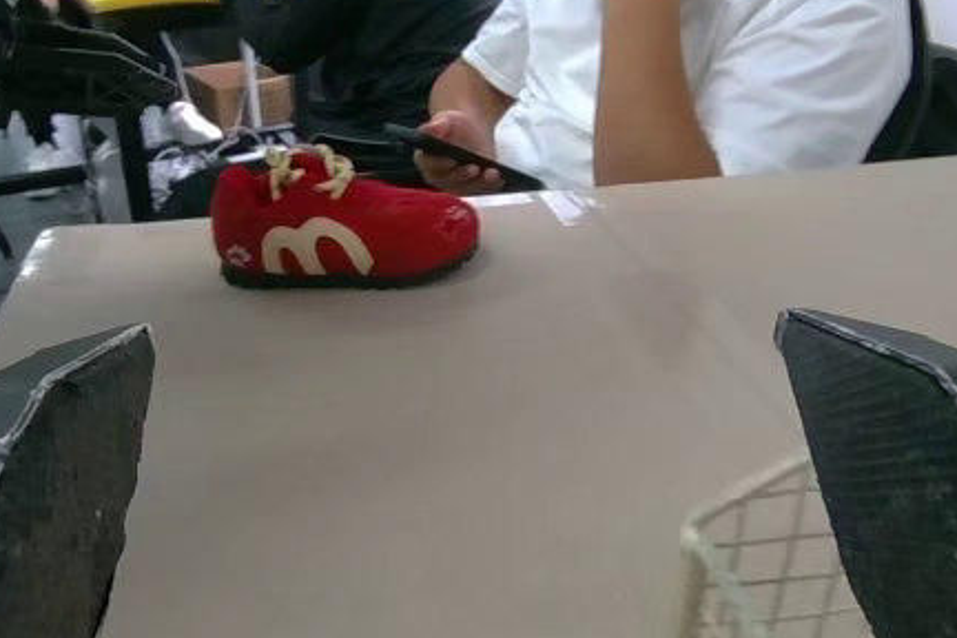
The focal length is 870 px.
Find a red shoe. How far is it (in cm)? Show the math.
Location: (300, 222)
Edges: (211, 217), (477, 217)
Span in the image = 477 - 211 = 266 px
Physical span ~ 15.5 cm
Depth = focal length * physical span / span in the image = 870 * 15.5 / 266 = 50.7 cm
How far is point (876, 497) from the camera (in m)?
0.082
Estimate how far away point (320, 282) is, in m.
0.502
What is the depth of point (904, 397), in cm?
7.7
